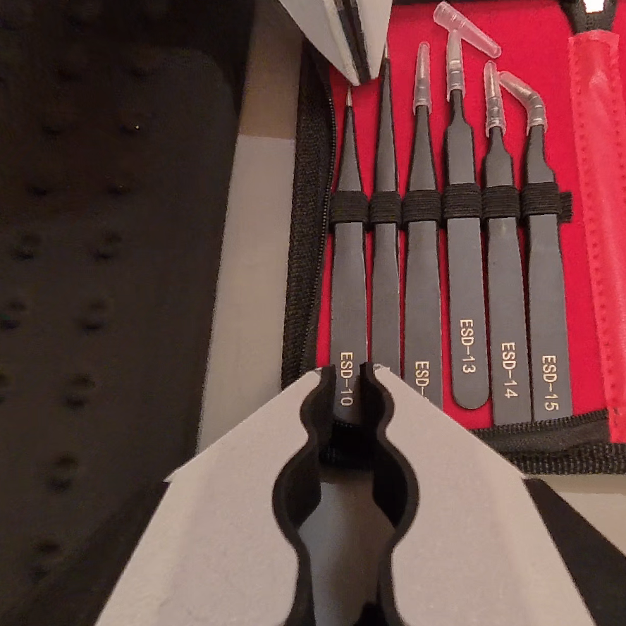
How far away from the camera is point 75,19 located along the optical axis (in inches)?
8.56

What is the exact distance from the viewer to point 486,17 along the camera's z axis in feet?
0.69

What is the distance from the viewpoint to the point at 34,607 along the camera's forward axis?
68mm

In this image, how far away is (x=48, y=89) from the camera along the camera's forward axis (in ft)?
0.67

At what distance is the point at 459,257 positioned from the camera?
0.546 ft

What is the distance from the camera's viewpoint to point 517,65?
0.20 meters

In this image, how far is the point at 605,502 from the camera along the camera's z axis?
135 millimetres

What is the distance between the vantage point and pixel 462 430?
0.338 ft

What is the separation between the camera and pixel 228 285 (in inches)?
7.24

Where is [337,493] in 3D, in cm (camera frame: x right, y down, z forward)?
(0.7, 5.1, 14.7)
